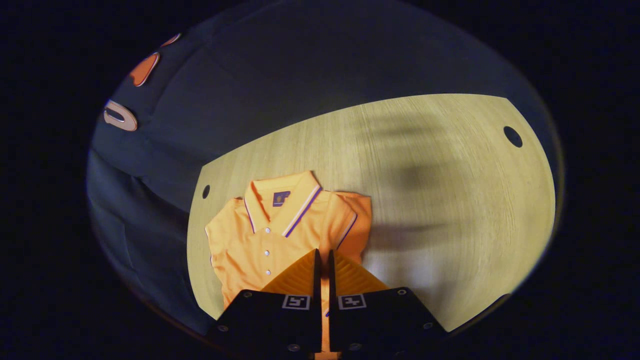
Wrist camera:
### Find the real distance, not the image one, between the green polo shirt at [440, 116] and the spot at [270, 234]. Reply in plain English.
No green polo shirt in view, so I can't say.

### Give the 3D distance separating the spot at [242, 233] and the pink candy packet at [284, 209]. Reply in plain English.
There isn't a pink candy packet in this view.

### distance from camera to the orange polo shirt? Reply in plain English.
243 millimeters.

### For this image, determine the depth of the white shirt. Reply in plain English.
I don't see any white shirt in this image.

